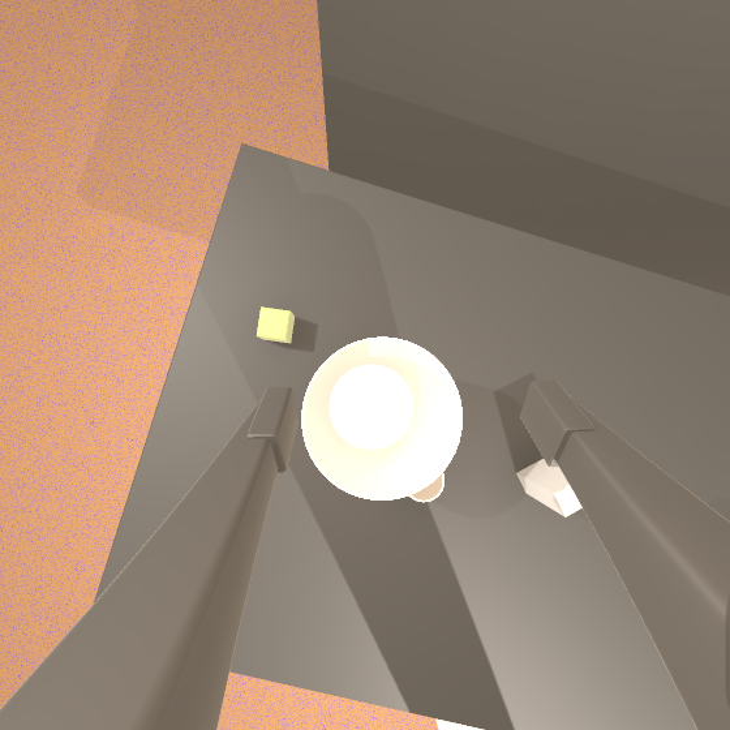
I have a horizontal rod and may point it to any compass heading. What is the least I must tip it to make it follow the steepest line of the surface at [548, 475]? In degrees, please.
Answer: 90 deg
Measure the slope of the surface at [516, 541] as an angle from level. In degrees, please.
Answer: 0 deg
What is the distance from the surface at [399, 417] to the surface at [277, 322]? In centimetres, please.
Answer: 14.9cm
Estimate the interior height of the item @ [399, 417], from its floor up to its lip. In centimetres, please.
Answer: 9.4cm
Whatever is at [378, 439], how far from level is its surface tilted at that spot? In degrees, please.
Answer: 0 deg
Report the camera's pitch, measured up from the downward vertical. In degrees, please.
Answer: 5 deg
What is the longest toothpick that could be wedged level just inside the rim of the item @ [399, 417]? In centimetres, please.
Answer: 11.1cm
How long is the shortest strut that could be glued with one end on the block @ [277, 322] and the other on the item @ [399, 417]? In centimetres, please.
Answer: 5.4cm
